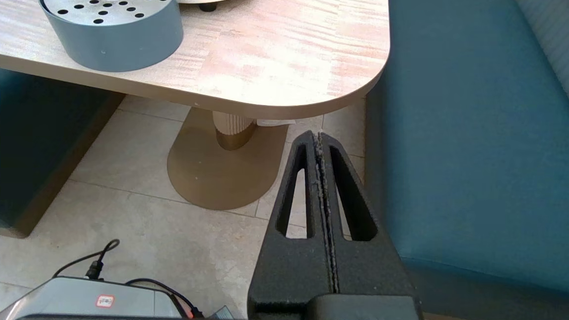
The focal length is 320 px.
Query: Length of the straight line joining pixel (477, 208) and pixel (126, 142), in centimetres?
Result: 108.7 centimetres.
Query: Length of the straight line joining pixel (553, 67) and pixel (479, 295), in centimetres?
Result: 74.7 centimetres.
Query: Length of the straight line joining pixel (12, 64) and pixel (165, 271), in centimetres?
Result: 71.6 centimetres.
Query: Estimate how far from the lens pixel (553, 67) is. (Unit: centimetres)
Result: 93.1 centimetres.
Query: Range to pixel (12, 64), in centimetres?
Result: 31.8 centimetres.
